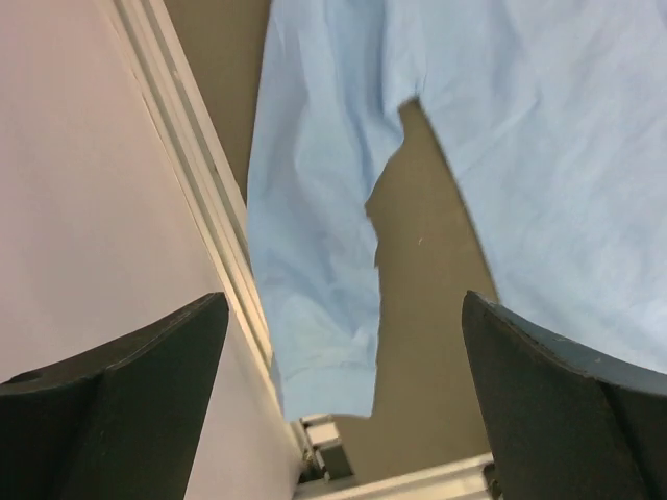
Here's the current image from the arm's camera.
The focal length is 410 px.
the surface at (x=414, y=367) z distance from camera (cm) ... 41.3
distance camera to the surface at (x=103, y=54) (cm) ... 36.6
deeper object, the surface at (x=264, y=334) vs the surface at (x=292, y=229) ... surface at (x=264, y=334)
